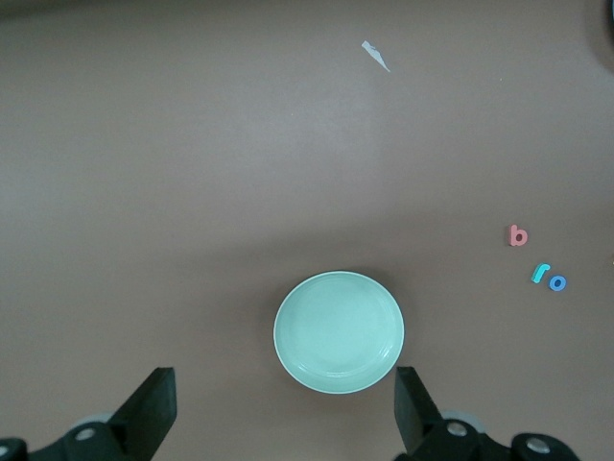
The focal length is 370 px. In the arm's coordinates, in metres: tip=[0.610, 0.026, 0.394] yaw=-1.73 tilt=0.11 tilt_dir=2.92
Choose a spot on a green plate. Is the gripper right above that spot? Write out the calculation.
Green plate: at (338, 331)
Where the gripper would land: (304, 224)
Gap right in the image ≈ 0.048 m
Gap up in the image ≈ -0.169 m
Image right, in the arm's axes = (cos(yaw), sin(yaw)) = (cos(-1.73), sin(-1.73)) = (-0.159, -0.987)
Image up, in the arm's axes = (-sin(yaw), cos(yaw)) = (0.987, -0.159)
Move = gap right × image right + gap up × image up = 0.048 × (-0.159, -0.987) + (-0.169) × (0.987, -0.159) = (-0.174, -0.021) m
Goal = tip + move = (0.610, 0.026) + (-0.174, -0.021) = (0.436, 0.005) m
Distance to move = √((-0.174)² + (-0.021)²) = 0.175 m
Lined up (within 0.02 m)? 0.175 ≥ 0.02, so no
